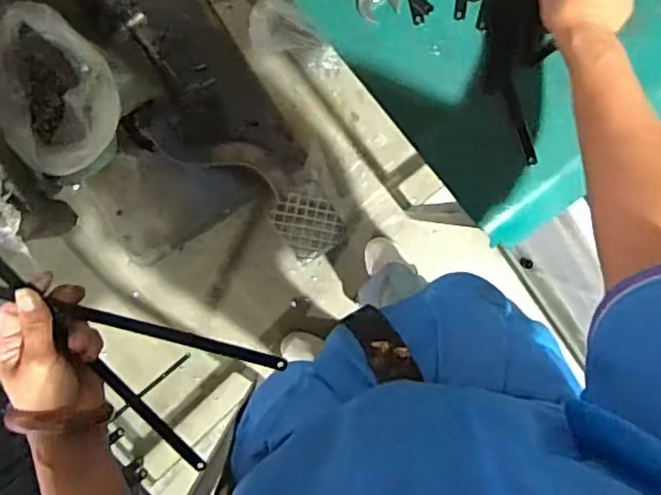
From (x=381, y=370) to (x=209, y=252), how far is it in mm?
1101

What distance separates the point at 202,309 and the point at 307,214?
0.403m

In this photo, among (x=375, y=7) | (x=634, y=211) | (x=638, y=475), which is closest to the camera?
(x=638, y=475)

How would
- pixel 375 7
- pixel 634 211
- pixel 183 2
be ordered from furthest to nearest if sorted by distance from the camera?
pixel 183 2 > pixel 375 7 > pixel 634 211

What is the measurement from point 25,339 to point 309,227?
3.048 feet

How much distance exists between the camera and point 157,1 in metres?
1.384

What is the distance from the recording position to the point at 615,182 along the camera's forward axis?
1.496ft

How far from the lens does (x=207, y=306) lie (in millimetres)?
1542

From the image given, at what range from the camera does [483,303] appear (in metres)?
0.522

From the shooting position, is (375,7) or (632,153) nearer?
(632,153)

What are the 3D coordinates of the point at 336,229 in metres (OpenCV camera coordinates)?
(0.012, -0.042, 1.370)

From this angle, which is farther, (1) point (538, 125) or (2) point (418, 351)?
(1) point (538, 125)

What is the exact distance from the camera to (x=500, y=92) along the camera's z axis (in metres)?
0.637

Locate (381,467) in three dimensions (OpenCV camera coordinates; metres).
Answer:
(0.027, 0.119, 0.336)

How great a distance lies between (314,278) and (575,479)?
1255 mm

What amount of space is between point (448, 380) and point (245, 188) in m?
1.064

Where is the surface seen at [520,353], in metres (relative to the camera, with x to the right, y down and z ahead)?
(0.148, 0.083, 0.487)

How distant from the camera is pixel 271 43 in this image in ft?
4.659

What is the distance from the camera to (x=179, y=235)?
58.17 inches

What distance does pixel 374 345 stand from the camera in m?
0.499

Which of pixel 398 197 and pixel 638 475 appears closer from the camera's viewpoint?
pixel 638 475

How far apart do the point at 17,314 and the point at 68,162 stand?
151mm

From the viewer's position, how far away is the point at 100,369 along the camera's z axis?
1.687ft
